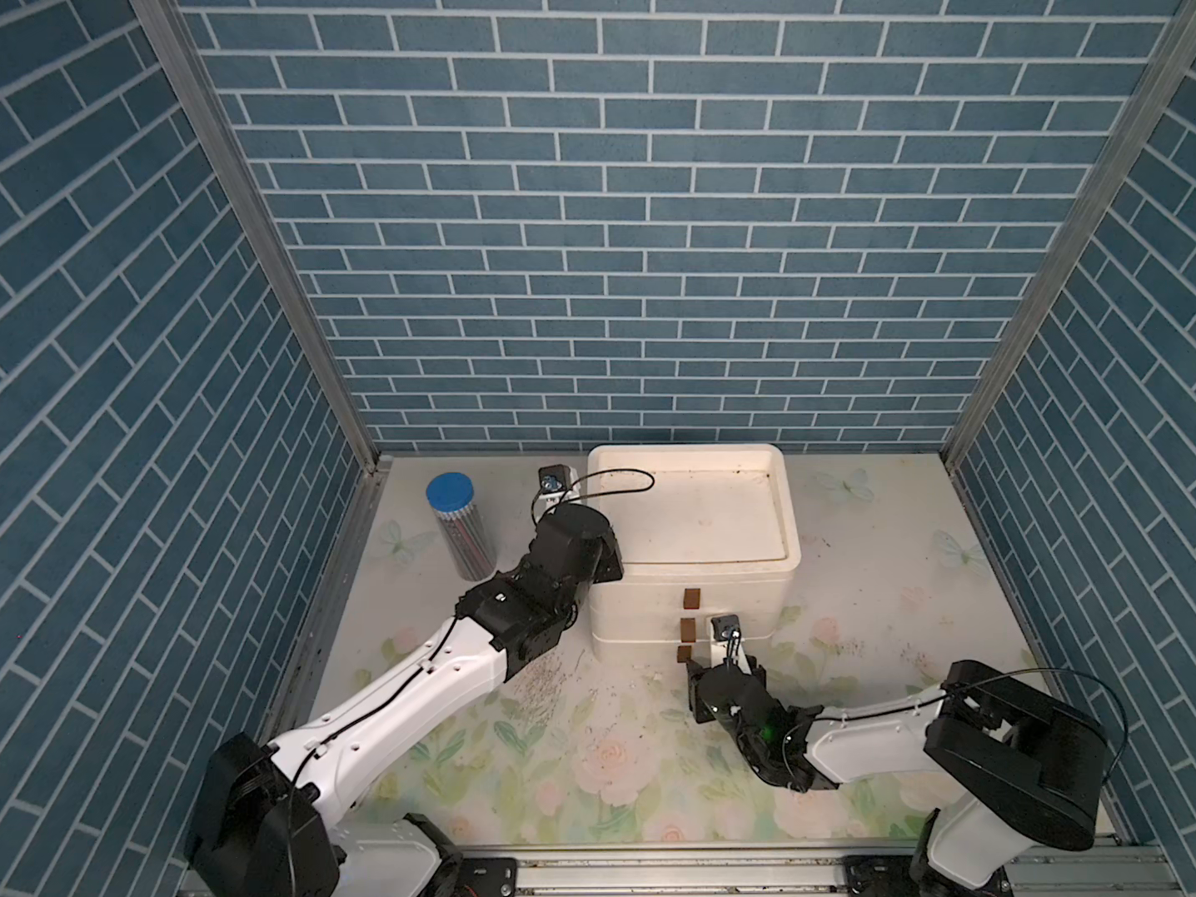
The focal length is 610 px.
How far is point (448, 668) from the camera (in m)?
0.504
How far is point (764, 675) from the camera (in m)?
0.823
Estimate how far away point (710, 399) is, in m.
1.171
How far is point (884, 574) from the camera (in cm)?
107.9
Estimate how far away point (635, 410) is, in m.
1.186
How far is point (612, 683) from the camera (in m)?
0.928
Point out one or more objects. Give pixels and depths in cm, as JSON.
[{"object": "blue-lid clear straw canister", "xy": [451, 493], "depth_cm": 90.3}]
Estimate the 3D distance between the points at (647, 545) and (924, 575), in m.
0.572
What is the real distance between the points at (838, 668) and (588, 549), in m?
0.555
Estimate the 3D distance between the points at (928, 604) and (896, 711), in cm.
53.7
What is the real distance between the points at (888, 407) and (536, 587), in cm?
87.3
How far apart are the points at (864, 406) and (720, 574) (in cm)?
60.9
